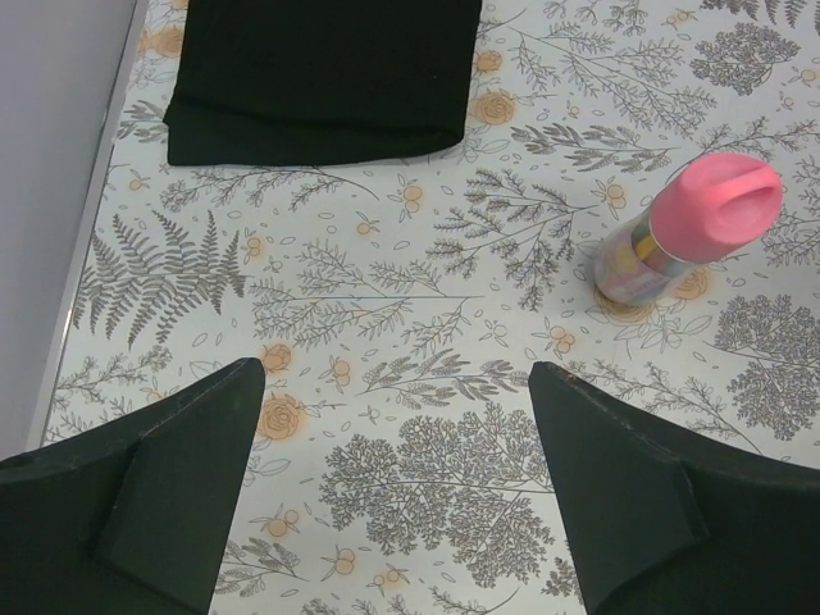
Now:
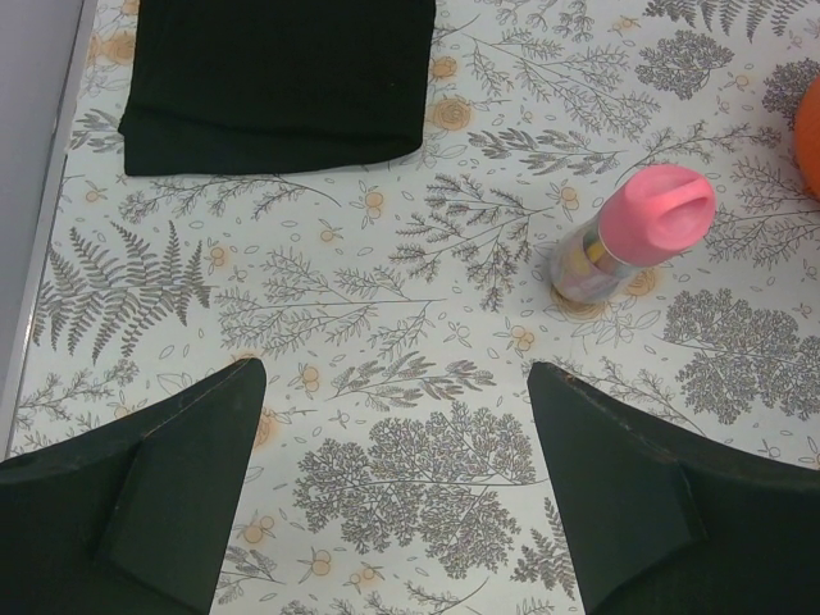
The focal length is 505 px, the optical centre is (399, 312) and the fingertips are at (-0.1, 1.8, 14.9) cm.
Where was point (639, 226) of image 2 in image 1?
[697, 216]
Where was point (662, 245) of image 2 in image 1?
[721, 239]
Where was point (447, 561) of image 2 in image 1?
[476, 569]
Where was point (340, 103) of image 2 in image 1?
[381, 95]
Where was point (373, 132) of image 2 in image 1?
[414, 124]
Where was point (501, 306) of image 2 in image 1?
[541, 306]
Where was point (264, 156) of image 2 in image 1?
[303, 148]
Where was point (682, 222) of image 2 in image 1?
[744, 214]
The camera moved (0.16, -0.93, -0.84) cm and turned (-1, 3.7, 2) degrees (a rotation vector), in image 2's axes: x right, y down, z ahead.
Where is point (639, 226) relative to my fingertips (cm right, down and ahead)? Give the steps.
In image 1: (697, 216)
Lens distortion: small
Without the rotation = (697, 216) rotated by (1, -3.7, -2) degrees = (652, 201)
Parallax in y = 201 − 226 = -25 px
Pixels from centre = 201 − 312 = -111 px
Depth = (focal length × move down − pixels from centre × move ahead) / parallax = (505 × (-0.93) − (-111) × (-0.84)) / (-25) = (-469.65 − 93.24) / (-25) = -562.89 / (-25) = 22.5 cm
Right of the camera = (x − centre x) × depth / focal length = (639 − 399) × 22.5 / 505 = 10.7 cm
Down from the camera = (y − centre y) × depth / focal length = (226 − 312) × 22.5 / 505 = -3.8 cm
From the fingertips = (right, down, depth) − fingertips = (10.7, -3.8, 22.5) − (-0.1, 1.8, 14.9) = (10.8, -5.6, 7.6) cm
Between the fingers? no
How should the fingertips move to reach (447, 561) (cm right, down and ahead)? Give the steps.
In image 1: (476, 569)
Lens distortion: small
Without the rotation = (476, 569) rotated by (1, -3.7, -2) degrees = (451, 554)
Parallax in y = 554 − 561 = -7 px, too small to triangulate
Estimated depth ≈ 31.3 cm
Right of the camera ≈ 3.0 cm
Down from the camera ≈ 15.6 cm
From the fingertips = (right, down, depth) − fingertips = (3.0, 15.6, 31.3) − (-0.1, 1.8, 14.9) = (3.1, 13.8, 16.4) cm
Between the fingers? no
